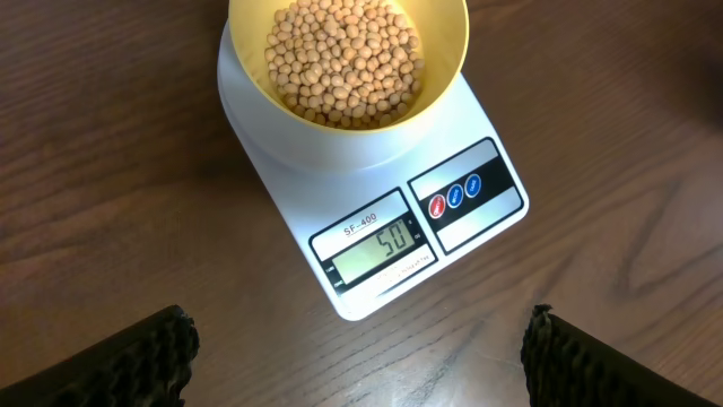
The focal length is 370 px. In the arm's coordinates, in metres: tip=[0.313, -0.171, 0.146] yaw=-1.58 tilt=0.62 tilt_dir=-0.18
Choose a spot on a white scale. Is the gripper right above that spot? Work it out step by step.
White scale: pixel (282, 153)
Where the gripper would land: (336, 292)
Error right in the image ≈ -0.034 m
Error up in the image ≈ 0.081 m
Image right, in the arm's axes = (cos(yaw), sin(yaw)) = (cos(-1.58), sin(-1.58)) = (-0.009, -1.000)
Image up, in the arm's axes = (-sin(yaw), cos(yaw)) = (1.000, -0.009)
Move = error right × image right + error up × image up = -0.034 × (-0.009, -1.000) + 0.081 × (1.000, -0.009) = (0.081, 0.033) m
New position = tip + move = (0.313, -0.171) + (0.081, 0.033) = (0.394, -0.138) m
Distance to move = √(0.081² + 0.033²) = 0.087 m
Lined up (within 0.02 m)? 0.087 ≥ 0.02, so no
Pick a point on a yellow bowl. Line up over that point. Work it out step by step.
Yellow bowl: pixel (447, 62)
Where the gripper would land: (336, 292)
Error right in the image ≈ 0.054 m
Error up in the image ≈ 0.126 m
Image right, in the arm's axes = (cos(yaw), sin(yaw)) = (cos(-1.58), sin(-1.58)) = (-0.009, -1.000)
Image up, in the arm's axes = (-sin(yaw), cos(yaw)) = (1.000, -0.009)
Move = error right × image right + error up × image up = 0.054 × (-0.009, -1.000) + 0.126 × (1.000, -0.009) = (0.126, -0.055) m
New position = tip + move = (0.313, -0.171) + (0.126, -0.055) = (0.439, -0.226) m
Distance to move = √(0.126² + (-0.055)²) = 0.137 m
Already lined up (within 0.02 m)? 0.137 ≥ 0.02, so no
